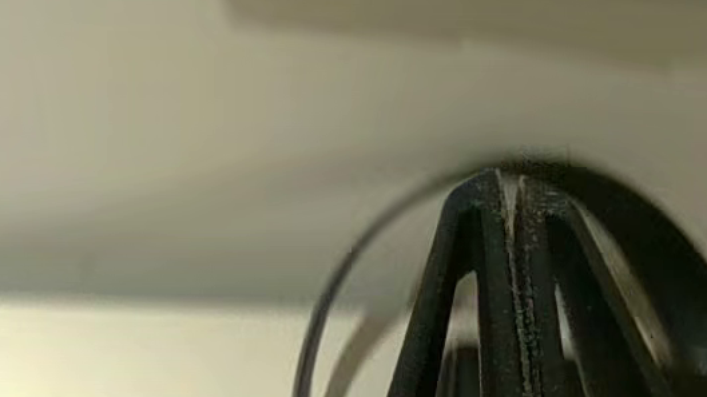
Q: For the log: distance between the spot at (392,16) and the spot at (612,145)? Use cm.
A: ~11 cm
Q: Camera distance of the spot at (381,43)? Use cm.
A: ~34 cm
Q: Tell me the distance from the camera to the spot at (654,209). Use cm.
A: ~37 cm
